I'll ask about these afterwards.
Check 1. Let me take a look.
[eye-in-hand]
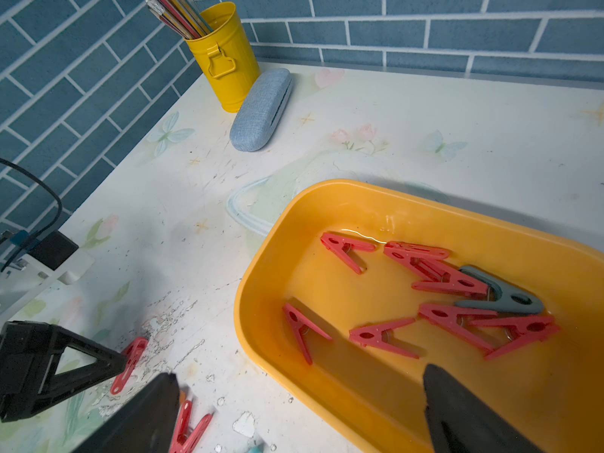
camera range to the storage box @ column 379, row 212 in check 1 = 24.6 centimetres.
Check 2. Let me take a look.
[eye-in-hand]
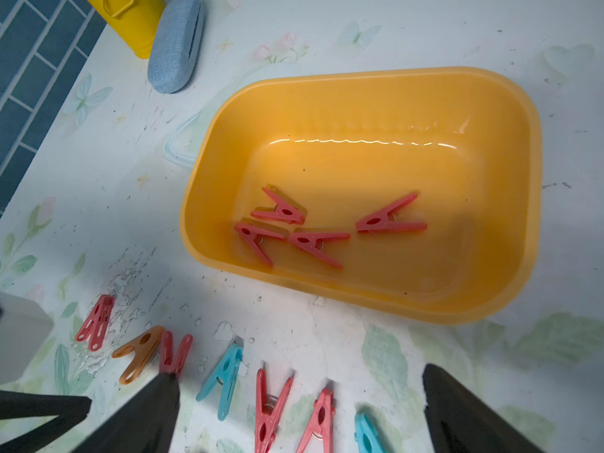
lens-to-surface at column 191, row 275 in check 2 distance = 27.4 centimetres.
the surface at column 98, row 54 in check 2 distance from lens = 48.7 centimetres.
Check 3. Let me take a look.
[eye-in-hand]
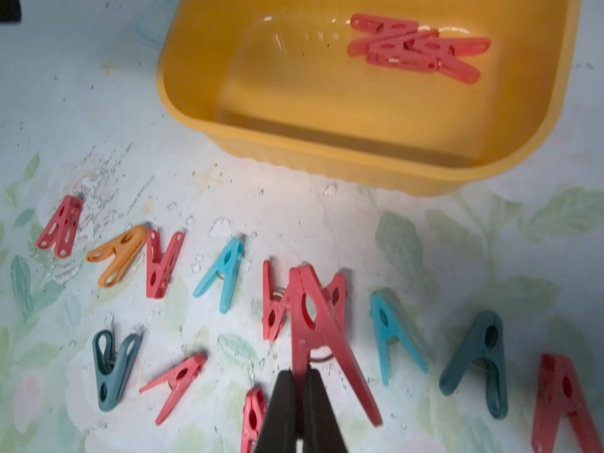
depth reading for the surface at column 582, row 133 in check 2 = 21.6 centimetres.
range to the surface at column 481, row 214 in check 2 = 21.3 centimetres.
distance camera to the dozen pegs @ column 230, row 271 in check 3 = 20.2 centimetres.
